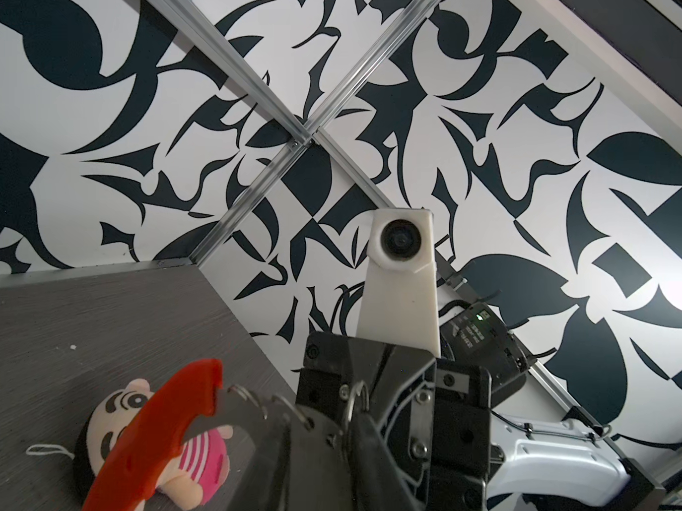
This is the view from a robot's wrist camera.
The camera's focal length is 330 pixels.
The left/right displacement of the plush doll located at (118, 409) relative to the tool tip is 21.7 cm left.
Measured along the approach axis, the fingertips are short of the plush doll located at (118, 409) by 19.4 cm.
